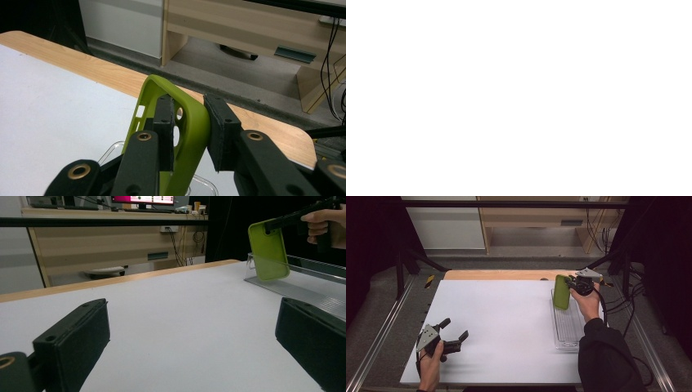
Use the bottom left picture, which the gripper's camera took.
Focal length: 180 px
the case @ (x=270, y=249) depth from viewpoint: 18.0 in
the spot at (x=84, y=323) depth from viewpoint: 2.7 in
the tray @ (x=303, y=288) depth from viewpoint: 14.7 in
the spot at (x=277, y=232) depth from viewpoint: 17.8 in
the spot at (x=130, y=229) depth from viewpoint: 55.1 in
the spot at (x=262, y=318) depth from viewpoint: 12.2 in
